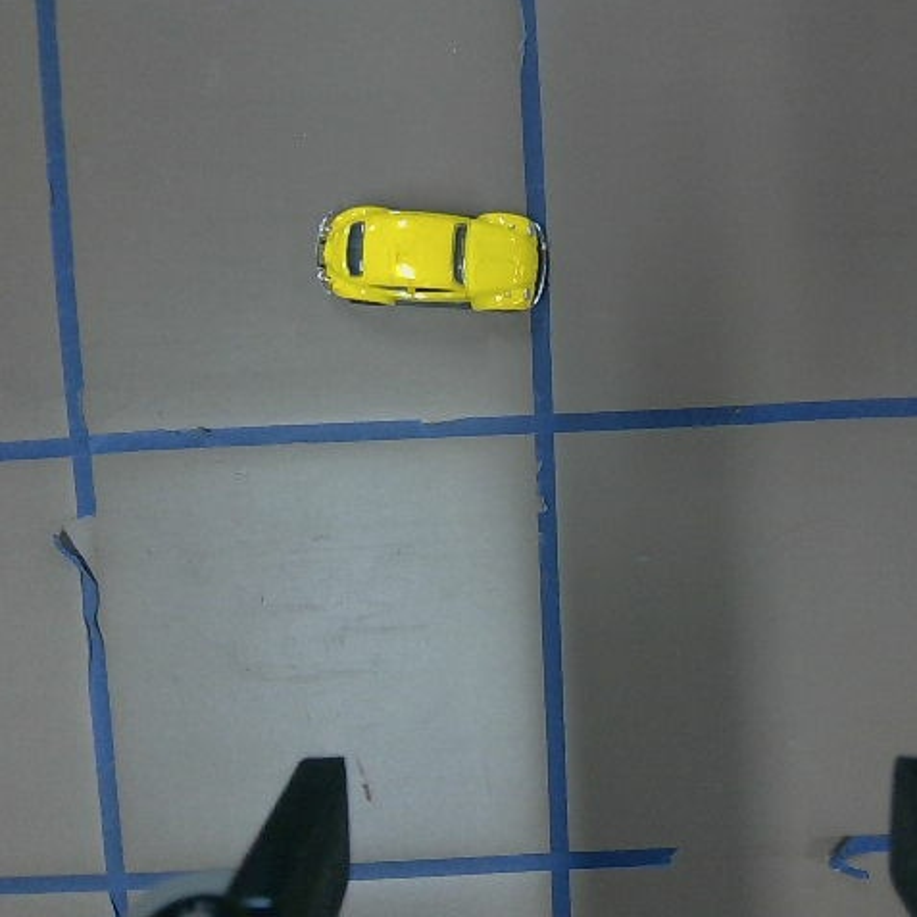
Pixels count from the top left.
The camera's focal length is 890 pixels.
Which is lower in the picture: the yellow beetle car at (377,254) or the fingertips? the fingertips
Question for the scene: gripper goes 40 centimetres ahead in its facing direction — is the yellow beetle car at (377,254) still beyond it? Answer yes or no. no
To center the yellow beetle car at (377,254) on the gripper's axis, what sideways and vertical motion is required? left by 92 millimetres; up by 126 millimetres
